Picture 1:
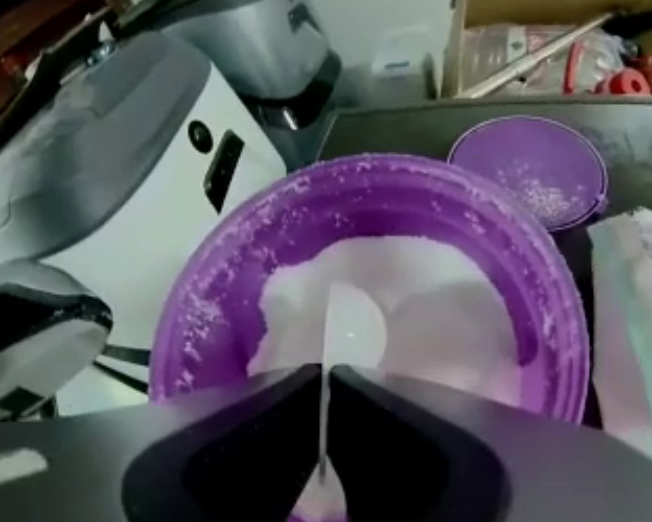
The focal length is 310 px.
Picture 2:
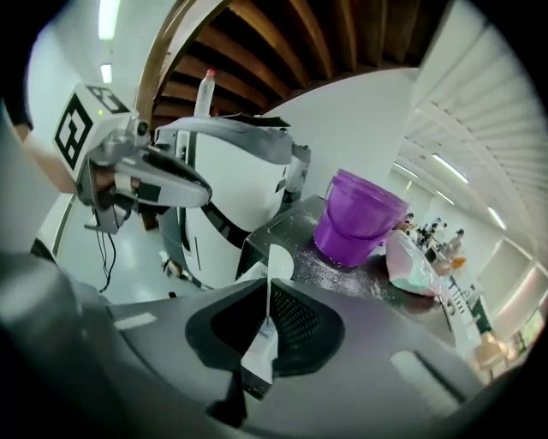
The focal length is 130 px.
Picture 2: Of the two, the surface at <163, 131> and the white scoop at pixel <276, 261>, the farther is the surface at <163, 131>.
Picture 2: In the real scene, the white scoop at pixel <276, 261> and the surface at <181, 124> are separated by 23.4 inches, point to point.
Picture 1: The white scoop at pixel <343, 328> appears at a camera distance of 4.9 inches.
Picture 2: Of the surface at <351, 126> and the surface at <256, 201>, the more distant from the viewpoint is the surface at <351, 126>.
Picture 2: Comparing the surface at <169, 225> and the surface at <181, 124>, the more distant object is the surface at <169, 225>.
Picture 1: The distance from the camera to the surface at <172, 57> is 15.3 inches.
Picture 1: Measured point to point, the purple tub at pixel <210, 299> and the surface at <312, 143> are 34.7 inches apart.
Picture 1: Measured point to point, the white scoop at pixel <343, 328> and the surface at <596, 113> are 16.3 inches apart.
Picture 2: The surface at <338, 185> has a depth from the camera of 8.7 inches.
